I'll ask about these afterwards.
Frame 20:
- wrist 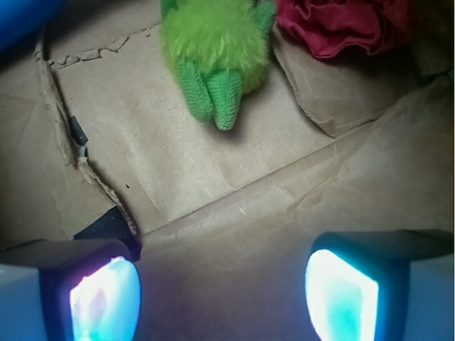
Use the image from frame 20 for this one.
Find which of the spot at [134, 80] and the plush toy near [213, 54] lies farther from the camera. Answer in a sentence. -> Checking the spot at [134, 80] against the plush toy near [213, 54], the farther from the camera turns out to be the spot at [134, 80].
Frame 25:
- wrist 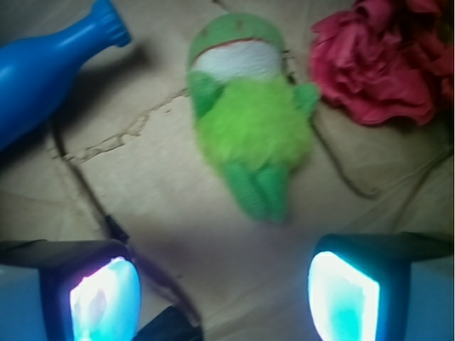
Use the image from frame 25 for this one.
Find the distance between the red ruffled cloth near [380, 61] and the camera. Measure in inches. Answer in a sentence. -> The z-distance from the camera to the red ruffled cloth near [380, 61] is 3.0 in.
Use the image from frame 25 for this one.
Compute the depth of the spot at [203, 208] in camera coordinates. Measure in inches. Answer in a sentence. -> Looking through the camera, the spot at [203, 208] is about 4.1 in away.
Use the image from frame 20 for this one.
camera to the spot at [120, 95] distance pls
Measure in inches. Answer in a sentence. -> The distance between the lens and the spot at [120, 95] is 4.3 in.
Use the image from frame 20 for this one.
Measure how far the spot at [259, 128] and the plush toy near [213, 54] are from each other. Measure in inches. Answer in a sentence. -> The actual distance between the spot at [259, 128] and the plush toy near [213, 54] is close to 1.5 in.
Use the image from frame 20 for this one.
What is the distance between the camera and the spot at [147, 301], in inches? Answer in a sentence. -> The depth of the spot at [147, 301] is 4.0 in.
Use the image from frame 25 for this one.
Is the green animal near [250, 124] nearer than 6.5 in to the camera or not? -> Yes.
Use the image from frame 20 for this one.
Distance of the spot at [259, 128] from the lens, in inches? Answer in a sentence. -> Seen from the camera, the spot at [259, 128] lies at a depth of 4.2 in.
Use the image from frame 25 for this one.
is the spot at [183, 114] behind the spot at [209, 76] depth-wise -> Yes.
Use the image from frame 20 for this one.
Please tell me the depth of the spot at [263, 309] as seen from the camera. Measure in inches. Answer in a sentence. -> The camera sees the spot at [263, 309] at a depth of 3.9 in.
